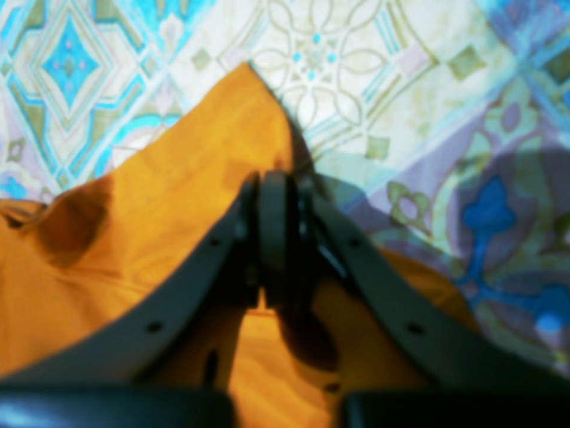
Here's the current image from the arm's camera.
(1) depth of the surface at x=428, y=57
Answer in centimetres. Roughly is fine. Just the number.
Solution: 10
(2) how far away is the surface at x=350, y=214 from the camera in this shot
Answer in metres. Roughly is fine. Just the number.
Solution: 0.12
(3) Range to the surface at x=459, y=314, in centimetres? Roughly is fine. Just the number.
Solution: 11
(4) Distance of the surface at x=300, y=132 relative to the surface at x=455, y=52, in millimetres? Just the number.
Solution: 54
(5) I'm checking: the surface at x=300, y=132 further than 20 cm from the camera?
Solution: No.
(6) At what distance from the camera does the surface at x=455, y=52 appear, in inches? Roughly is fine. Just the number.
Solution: 4
